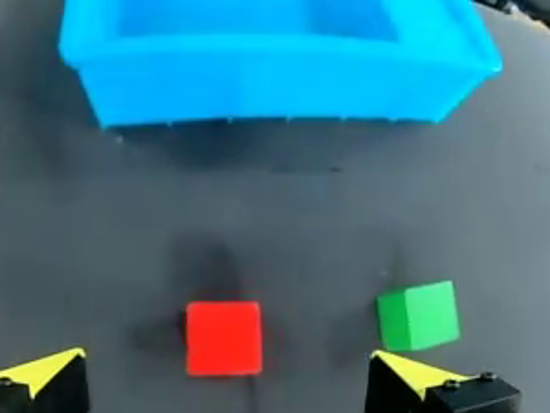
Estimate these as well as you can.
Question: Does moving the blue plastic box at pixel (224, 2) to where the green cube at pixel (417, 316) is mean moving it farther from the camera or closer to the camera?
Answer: closer

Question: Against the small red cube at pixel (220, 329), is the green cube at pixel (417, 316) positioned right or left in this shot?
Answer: right

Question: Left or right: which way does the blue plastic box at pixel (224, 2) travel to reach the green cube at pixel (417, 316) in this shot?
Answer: right

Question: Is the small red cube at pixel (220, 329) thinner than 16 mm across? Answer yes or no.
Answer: no

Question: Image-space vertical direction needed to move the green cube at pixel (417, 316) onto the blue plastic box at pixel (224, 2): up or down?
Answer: up

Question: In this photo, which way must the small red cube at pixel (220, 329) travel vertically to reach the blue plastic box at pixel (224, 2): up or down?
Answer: up

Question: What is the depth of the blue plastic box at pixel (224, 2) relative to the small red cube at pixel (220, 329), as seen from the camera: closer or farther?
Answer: farther

